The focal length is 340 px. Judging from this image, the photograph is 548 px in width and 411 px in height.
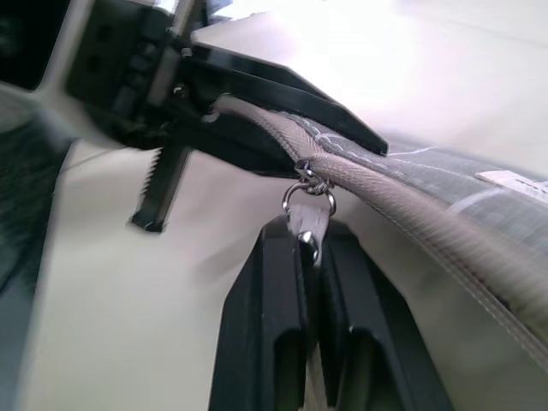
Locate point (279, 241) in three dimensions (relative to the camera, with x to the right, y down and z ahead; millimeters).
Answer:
(2, 8, 72)

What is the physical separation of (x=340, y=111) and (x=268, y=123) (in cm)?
2.2

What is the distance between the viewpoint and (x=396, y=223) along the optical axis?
0.227 ft

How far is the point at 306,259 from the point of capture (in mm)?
73

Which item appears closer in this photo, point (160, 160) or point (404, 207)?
point (404, 207)

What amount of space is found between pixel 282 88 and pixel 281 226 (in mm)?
50

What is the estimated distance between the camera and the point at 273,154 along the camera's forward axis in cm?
10.5

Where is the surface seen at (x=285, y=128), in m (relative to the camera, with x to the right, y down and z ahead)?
(0.004, -0.023, 0.100)

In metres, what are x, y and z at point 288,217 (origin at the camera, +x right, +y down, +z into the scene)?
(0.004, 0.003, 0.082)

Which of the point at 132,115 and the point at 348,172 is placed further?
the point at 132,115

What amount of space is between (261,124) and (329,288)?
0.060m

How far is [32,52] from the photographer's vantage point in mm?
90

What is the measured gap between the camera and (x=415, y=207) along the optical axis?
6.7cm

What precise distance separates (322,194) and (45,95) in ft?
0.268

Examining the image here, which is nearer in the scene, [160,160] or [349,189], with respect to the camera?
[349,189]

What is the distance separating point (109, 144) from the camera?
0.121 metres

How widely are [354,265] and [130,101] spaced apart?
0.087m

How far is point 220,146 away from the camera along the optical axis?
111mm

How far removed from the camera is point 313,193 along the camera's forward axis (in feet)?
0.284

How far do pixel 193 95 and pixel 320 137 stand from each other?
5.2 centimetres

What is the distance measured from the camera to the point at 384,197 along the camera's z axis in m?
0.071
